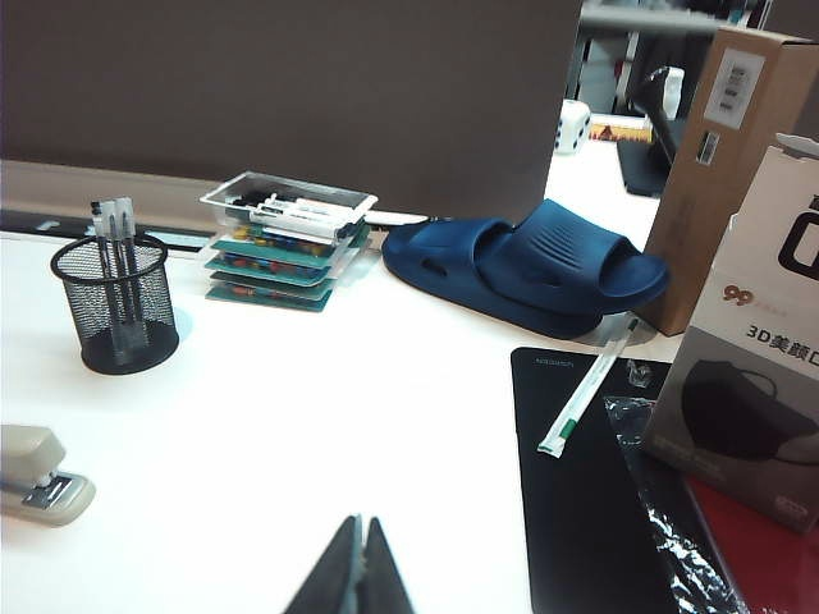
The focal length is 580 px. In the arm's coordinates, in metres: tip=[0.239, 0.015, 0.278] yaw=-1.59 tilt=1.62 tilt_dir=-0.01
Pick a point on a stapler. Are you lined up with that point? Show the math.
Stapler: pixel (44, 495)
Where the gripper would land if lowered vertically: below the image
Error right in the image ≈ -0.235 m
Error up in the image ≈ 0.213 m
Image right, in the arm's axes = (cos(yaw), sin(yaw)) = (cos(-1.59), sin(-1.59)) = (-0.019, -1.000)
Image up, in the arm's axes = (-sin(yaw), cos(yaw)) = (1.000, -0.019)
Move = error right × image right + error up × image up = -0.235 × (-0.019, -1.000) + 0.213 × (1.000, -0.019) = (0.217, 0.231) m
Target = tip + move = (0.239, 0.015) + (0.217, 0.231) = (0.456, 0.246) m
Length of the move = √(0.217² + 0.231²) = 0.317 m
Lined up (within 0.02 m)? 0.317 ≥ 0.02, so no
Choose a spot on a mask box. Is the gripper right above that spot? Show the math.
Mask box: pixel (735, 421)
Where the gripper would land if lowered vertically: below the image
Error right in the image ≈ 0.236 m
Error up in the image ≈ 0.259 m
Image right, in the arm's axes = (cos(yaw), sin(yaw)) = (cos(-1.59), sin(-1.59)) = (-0.019, -1.000)
Image up, in the arm's axes = (-sin(yaw), cos(yaw)) = (1.000, -0.019)
Move = error right × image right + error up × image up = 0.236 × (-0.019, -1.000) + 0.259 × (1.000, -0.019) = (0.255, -0.241) m
Target = tip + move = (0.239, 0.015) + (0.255, -0.241) = (0.494, -0.226) m
Length of the move = √(0.255² + (-0.241)²) = 0.351 m
Lined up (within 0.02 m)? 0.351 ≥ 0.02, so no
